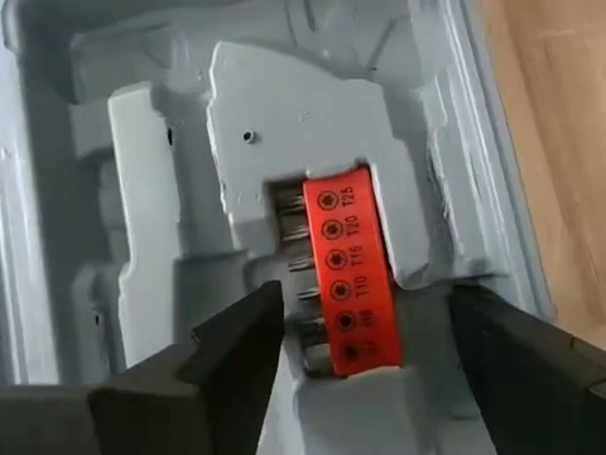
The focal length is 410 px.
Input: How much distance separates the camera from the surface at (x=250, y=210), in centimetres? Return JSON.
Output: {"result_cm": 9.9}
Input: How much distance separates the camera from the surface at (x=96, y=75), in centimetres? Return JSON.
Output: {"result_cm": 11.9}
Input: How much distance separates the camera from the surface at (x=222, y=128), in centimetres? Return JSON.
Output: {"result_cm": 10.2}
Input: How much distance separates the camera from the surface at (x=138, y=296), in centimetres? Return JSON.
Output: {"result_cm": 10.4}
